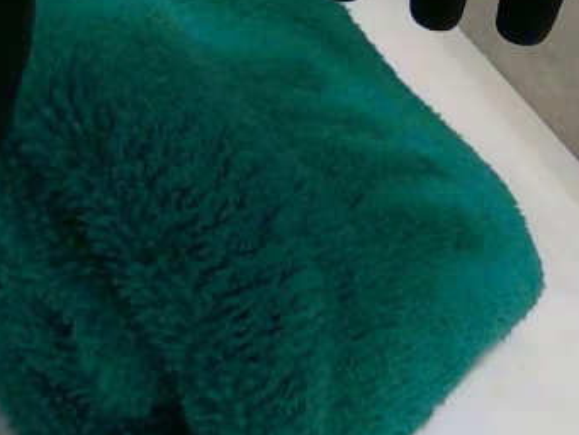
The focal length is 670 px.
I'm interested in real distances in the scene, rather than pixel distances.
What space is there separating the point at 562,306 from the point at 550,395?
0.087 metres

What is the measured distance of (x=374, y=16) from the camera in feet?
1.749

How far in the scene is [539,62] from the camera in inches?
28.66

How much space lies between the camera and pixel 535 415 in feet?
0.769

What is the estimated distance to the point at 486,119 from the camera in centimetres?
51.9

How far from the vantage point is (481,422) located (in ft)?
0.691

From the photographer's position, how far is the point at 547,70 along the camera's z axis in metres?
0.721

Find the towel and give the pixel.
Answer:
(269, 294)

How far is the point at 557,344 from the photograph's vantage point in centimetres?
29.1

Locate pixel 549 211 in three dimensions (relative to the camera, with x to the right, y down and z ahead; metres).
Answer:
(0.174, -0.004, 0.442)

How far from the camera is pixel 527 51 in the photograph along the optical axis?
73.5 centimetres

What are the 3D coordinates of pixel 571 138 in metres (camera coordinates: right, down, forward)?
(0.296, -0.083, 0.699)
